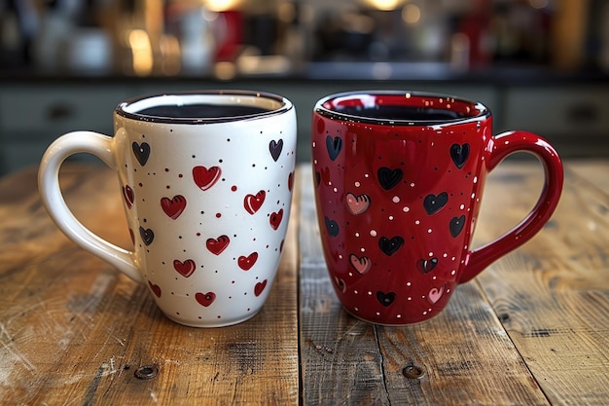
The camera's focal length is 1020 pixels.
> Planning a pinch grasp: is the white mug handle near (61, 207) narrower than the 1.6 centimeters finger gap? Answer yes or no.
No.
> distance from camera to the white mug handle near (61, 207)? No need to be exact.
51 centimeters.
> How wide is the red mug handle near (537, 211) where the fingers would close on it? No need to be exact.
4 centimeters.
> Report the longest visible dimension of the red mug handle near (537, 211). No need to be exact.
8 centimeters.
